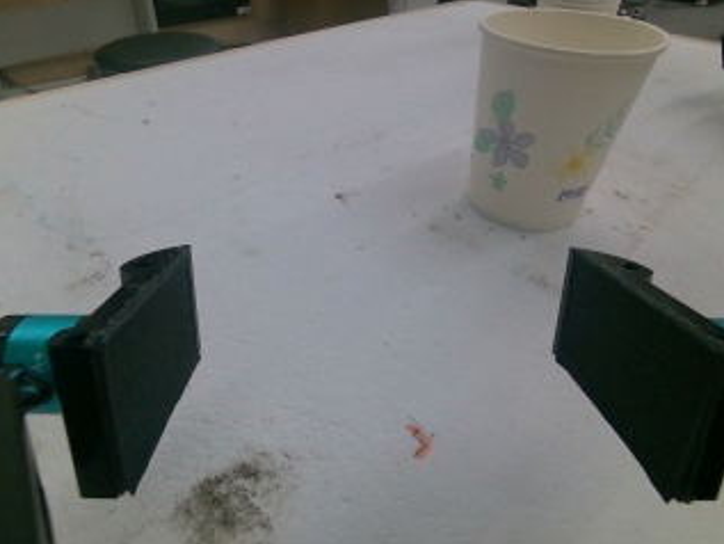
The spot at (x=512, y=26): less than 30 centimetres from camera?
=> yes
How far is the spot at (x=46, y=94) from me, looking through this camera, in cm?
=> About 34.2 centimetres from the camera.
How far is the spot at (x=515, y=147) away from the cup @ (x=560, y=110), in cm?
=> My estimate is 2.3 centimetres.
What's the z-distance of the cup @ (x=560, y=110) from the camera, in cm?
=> Its depth is about 19.4 centimetres.
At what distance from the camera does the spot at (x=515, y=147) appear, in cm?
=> I'd say 21.1 centimetres.
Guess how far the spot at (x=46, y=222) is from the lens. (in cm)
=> 22.0 centimetres.
